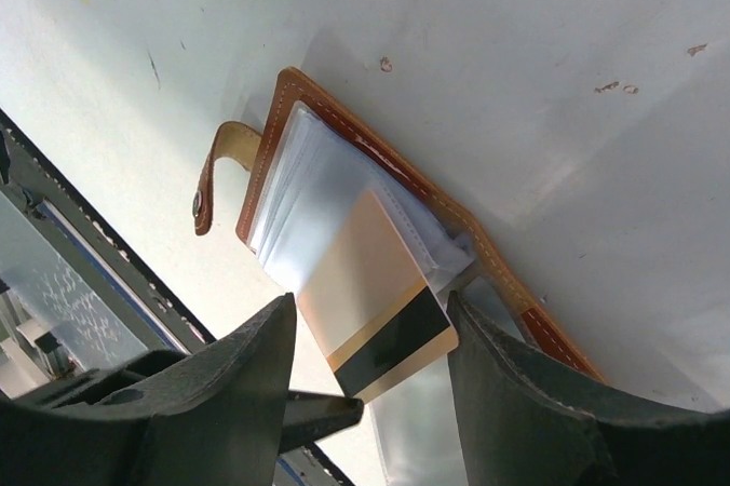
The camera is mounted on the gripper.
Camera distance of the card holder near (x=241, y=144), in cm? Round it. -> around 18 cm
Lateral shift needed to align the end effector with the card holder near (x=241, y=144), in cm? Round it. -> left 5 cm
